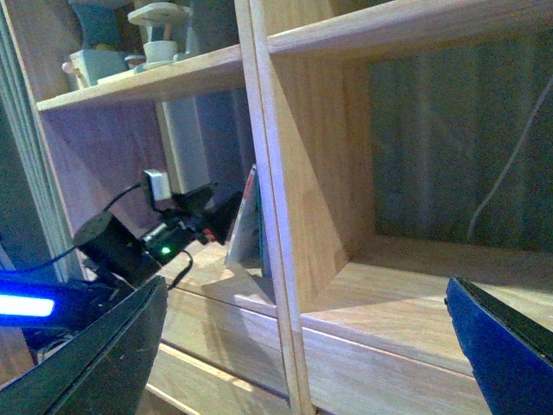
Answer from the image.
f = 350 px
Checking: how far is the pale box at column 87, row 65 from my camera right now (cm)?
Close to 66.7 cm.
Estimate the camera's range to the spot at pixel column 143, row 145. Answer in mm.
The camera is 903 mm from the spot at pixel column 143, row 145.
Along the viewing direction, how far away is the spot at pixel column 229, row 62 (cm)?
Approximately 40.0 cm.
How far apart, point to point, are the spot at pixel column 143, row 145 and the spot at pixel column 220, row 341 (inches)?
I get 22.3 in.
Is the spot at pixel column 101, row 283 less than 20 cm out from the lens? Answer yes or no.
no
